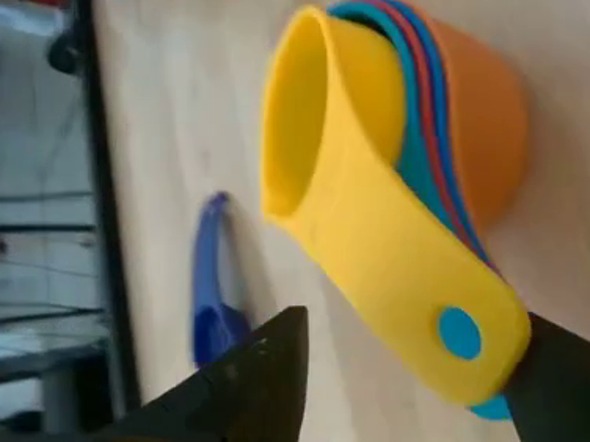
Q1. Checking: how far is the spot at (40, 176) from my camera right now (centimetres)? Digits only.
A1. 443.4

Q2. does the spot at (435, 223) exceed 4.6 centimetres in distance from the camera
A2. yes

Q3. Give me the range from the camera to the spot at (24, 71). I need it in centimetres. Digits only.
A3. 480.5

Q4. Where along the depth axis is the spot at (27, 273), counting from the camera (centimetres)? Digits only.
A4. 344.8

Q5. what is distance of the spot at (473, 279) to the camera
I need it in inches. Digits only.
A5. 3.9

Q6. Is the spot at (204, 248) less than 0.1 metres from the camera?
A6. no

